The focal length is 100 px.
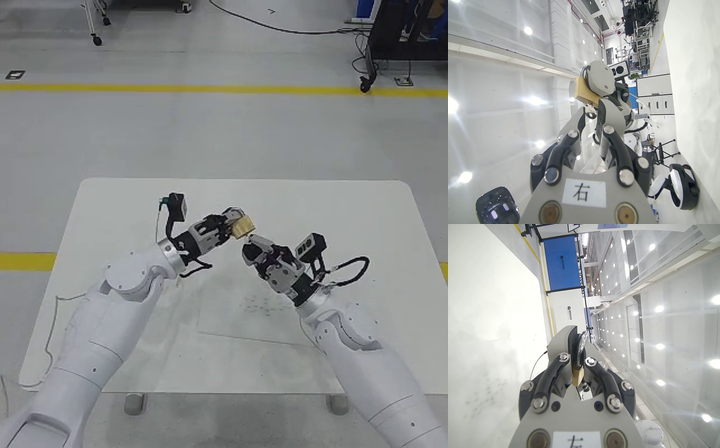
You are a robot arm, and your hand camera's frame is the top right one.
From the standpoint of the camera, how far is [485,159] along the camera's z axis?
2.06m

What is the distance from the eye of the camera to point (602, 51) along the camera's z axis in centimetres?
615.8

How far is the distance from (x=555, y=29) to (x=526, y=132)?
149.57 inches

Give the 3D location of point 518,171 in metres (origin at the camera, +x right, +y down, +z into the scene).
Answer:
(-1.874, 1.803, 2.669)

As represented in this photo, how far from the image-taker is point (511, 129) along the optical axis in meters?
2.63

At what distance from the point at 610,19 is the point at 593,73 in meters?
6.83

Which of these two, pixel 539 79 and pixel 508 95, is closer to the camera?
pixel 508 95

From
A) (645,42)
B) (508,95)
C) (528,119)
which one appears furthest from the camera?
(645,42)

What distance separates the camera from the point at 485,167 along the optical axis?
6.698ft

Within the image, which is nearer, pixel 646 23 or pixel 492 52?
pixel 492 52

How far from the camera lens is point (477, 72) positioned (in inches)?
77.15

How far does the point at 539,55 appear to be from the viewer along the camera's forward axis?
3380 millimetres

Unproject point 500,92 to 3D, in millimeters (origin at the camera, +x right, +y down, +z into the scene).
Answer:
(-2074, -342, 2383)

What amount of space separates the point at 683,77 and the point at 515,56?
122.83 inches

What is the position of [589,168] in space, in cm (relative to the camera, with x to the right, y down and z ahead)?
(22.9, 327.2, 522.2)

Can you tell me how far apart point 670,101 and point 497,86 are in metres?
3.58

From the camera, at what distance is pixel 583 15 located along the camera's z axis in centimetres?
501.3

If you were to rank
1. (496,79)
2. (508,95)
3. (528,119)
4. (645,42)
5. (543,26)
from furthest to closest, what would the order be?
(645,42) > (543,26) > (528,119) > (508,95) > (496,79)

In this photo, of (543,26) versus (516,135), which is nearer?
(516,135)

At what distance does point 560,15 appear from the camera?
3.86 m

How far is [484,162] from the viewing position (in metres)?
2.04

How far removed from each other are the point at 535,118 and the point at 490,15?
276.4cm

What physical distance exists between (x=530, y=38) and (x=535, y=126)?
2783 millimetres
